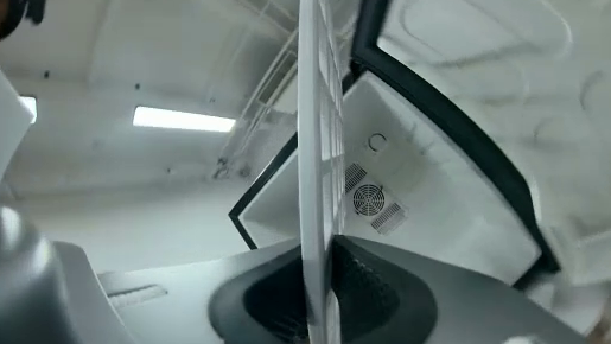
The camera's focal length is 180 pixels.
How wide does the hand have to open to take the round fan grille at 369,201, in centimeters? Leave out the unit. 8.0
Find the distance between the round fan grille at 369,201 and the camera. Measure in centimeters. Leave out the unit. 44.5
